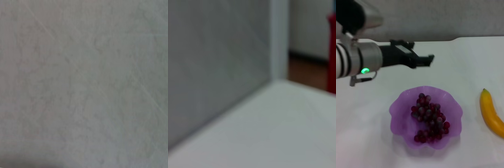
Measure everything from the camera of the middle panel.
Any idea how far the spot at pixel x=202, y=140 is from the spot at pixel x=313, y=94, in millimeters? About 286 millimeters.
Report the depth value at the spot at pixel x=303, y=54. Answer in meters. About 2.668 meters.
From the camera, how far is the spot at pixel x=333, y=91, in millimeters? About 1848 millimeters.
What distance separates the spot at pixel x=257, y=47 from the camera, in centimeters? About 82.7 centimeters.
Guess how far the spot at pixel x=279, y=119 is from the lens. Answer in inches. About 29.6 inches.
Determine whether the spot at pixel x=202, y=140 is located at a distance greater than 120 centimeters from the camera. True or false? False.
